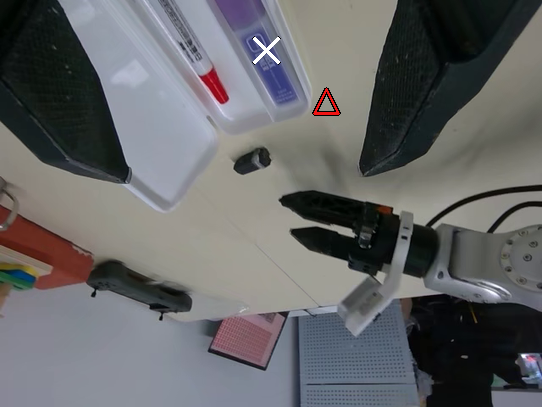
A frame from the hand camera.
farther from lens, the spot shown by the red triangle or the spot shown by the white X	The spot shown by the red triangle
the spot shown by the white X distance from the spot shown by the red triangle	7 cm
